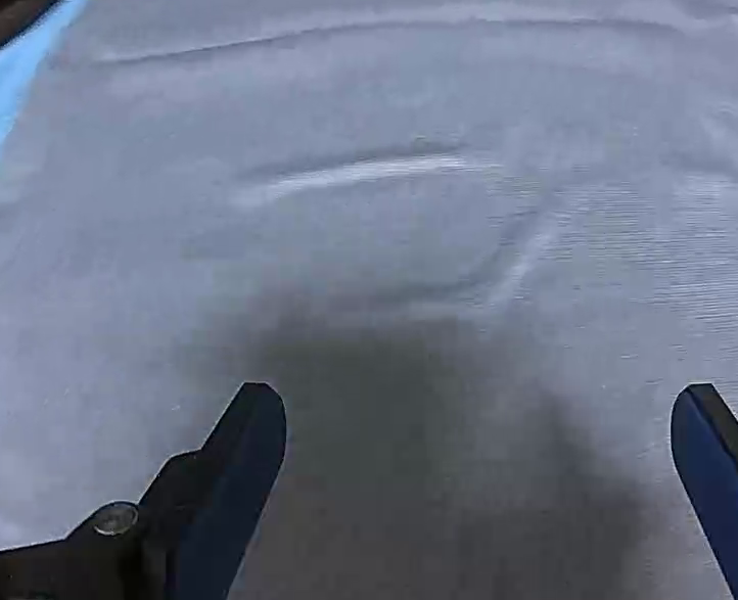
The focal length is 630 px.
Work out how far pixel (x=540, y=153) is from the camera's viewpoint. 25.2 cm
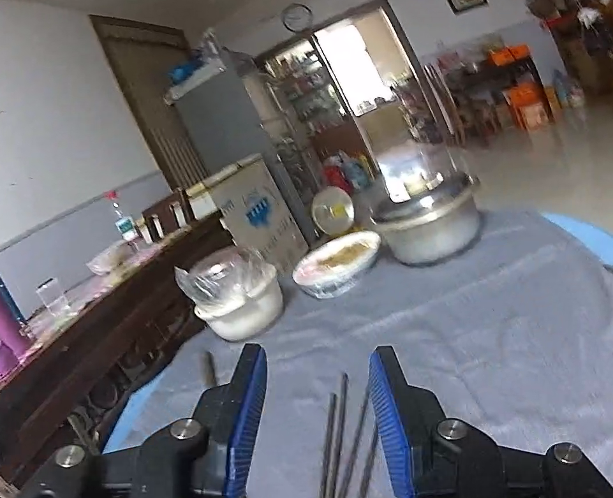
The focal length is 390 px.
Work out how far pixel (x=55, y=398) is from the camera's viewpoint. 53.4 cm
